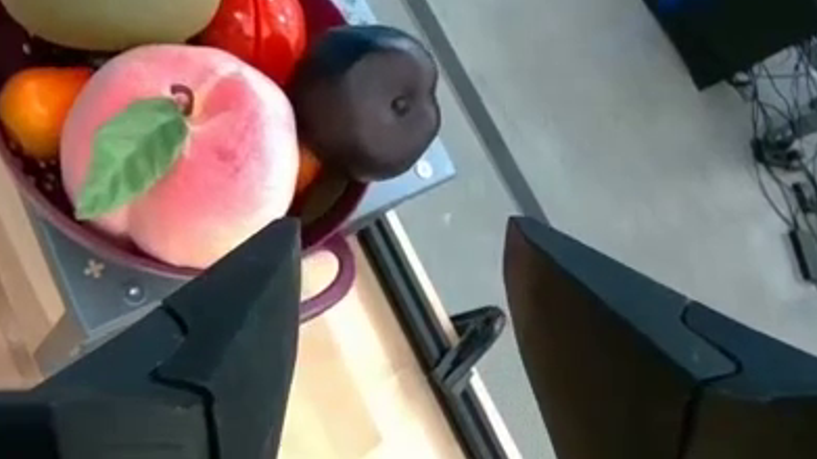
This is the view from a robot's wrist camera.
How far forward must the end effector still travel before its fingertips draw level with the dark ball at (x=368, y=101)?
12.4 centimeters
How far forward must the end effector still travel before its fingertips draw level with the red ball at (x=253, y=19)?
16.9 centimeters
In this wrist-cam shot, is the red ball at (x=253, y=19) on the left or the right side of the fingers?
Left
